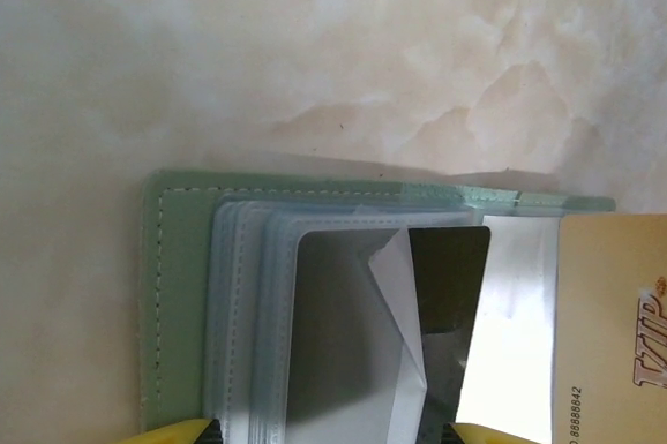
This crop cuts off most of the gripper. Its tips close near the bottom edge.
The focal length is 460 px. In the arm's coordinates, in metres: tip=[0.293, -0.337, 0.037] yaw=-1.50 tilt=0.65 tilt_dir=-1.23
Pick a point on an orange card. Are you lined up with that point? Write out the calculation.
Orange card: pixel (613, 344)
Where the gripper would land if lowered vertically: (319, 432)
Error right in the image ~ 0.097 m
Error up in the image ~ 0.001 m
Image right, in the arm's axes = (cos(yaw), sin(yaw)) = (cos(-1.50), sin(-1.50)) = (0.071, -0.997)
Image up, in the arm's axes = (-sin(yaw), cos(yaw)) = (0.997, 0.071)
Move = error right * image right + error up * image up = 0.097 * (0.071, -0.997) + 0.001 * (0.997, 0.071) = (0.008, -0.097) m
Goal = tip + move = (0.293, -0.337) + (0.008, -0.097) = (0.301, -0.434) m
Distance to move = sqrt(0.008**2 + (-0.097)**2) = 0.097 m
Lined up (within 0.02 m)? 0.097 >= 0.02, so no
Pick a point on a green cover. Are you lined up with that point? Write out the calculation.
Green cover: pixel (175, 321)
Where the gripper would land if lowered vertically: (319, 432)
Error right in the image ~ -0.023 m
Error up in the image ~ 0.026 m
Image right, in the arm's axes = (cos(yaw), sin(yaw)) = (cos(-1.50), sin(-1.50)) = (0.071, -0.997)
Image up, in the arm's axes = (-sin(yaw), cos(yaw)) = (0.997, 0.071)
Move = error right * image right + error up * image up = -0.023 * (0.071, -0.997) + 0.026 * (0.997, 0.071) = (0.024, 0.025) m
Goal = tip + move = (0.293, -0.337) + (0.024, 0.025) = (0.317, -0.312) m
Distance to move = sqrt(0.024**2 + 0.025**2) = 0.035 m
Lined up (within 0.02 m)? 0.035 >= 0.02, so no
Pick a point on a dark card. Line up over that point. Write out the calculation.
Dark card: pixel (450, 286)
Where the gripper would land if lowered vertically: (319, 432)
Error right in the image ~ 0.035 m
Error up in the image ~ 0.028 m
Image right, in the arm's axes = (cos(yaw), sin(yaw)) = (cos(-1.50), sin(-1.50)) = (0.071, -0.997)
Image up, in the arm's axes = (-sin(yaw), cos(yaw)) = (0.997, 0.071)
Move = error right * image right + error up * image up = 0.035 * (0.071, -0.997) + 0.028 * (0.997, 0.071) = (0.030, -0.033) m
Goal = tip + move = (0.293, -0.337) + (0.030, -0.033) = (0.323, -0.370) m
Distance to move = sqrt(0.030**2 + (-0.033)**2) = 0.045 m
Lined up before moving (within 0.02 m)? 0.045 >= 0.02, so no
